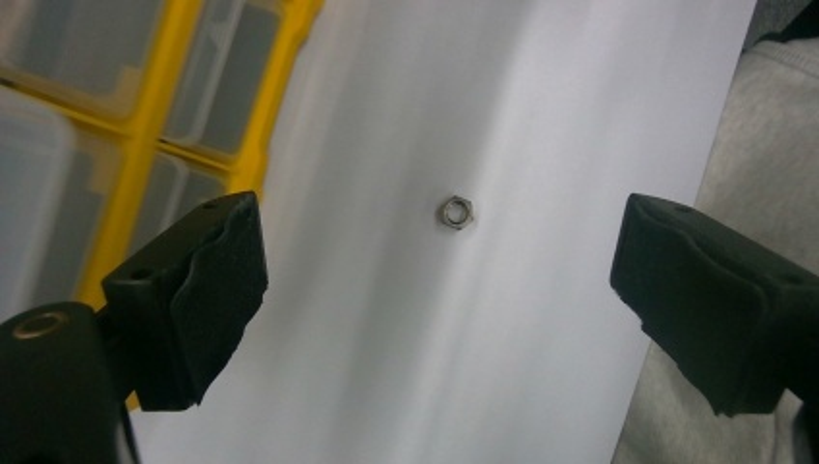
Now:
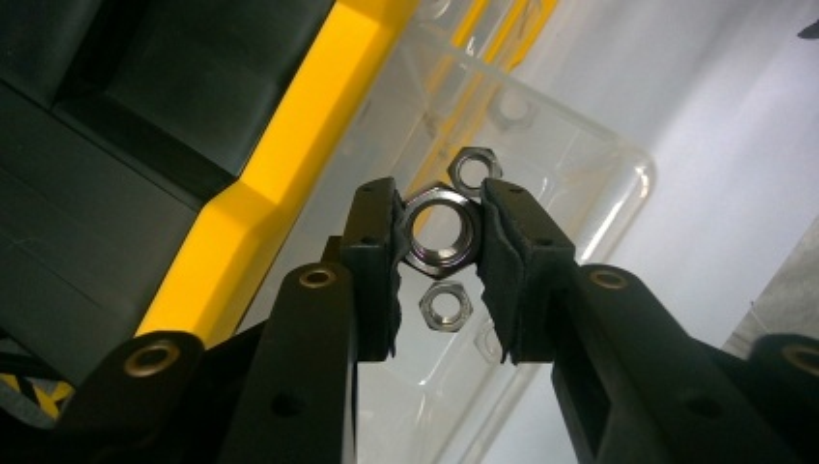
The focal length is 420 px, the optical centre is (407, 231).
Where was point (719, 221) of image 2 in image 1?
[603, 170]
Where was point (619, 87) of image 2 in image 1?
[437, 37]
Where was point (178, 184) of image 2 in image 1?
out of view
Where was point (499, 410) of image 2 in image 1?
out of view
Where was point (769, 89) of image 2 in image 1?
out of view
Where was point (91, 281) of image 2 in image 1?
out of view
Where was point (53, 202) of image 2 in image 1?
out of view
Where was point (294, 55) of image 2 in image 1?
out of view
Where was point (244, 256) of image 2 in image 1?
out of view
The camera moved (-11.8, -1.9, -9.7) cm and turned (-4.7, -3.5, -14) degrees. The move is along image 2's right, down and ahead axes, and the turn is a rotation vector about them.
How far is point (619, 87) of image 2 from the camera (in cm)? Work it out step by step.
Same point in image 1: (437, 37)
Lens distortion: small
Without the rotation = (437, 37) rotated by (4.7, 3.5, 14) degrees = (517, 9)
Parallax in x = 517 - 619 = -102 px
Pixels from centre = 517 - 407 = 110 px
Depth = (focal length · move right - pixels from centre · move ahead) / parallax = (420 · (-11.8) - 110 · (-9.7)) / (-102) = (-4956 - (-1067)) / (-102) = -3889 / (-102) = 38.1 cm
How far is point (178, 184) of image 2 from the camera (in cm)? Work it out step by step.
Same point in image 1: out of view, so can't triangulate
Estimated depth ≈ 10.3 cm
